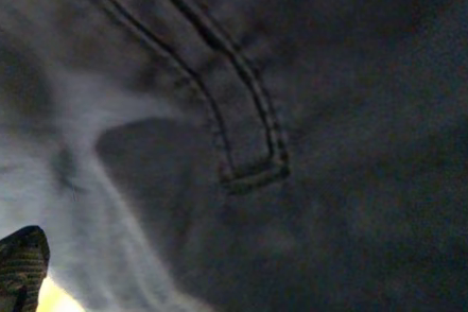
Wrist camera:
> State the up/down offset of the black garment at (240, 101) from the gripper's pointing line in the tool frame.
1. 29 mm down
2. 29 mm up
2. 29 mm up
> How far should the hand move laterally to line up with the black garment at (240, 101)? Roughly is fine.
11 mm right
> If we only count the gripper's forward direction, how far is the black garment at (240, 101) from the fingertips?
1. 68 mm
2. 33 mm
2. 33 mm
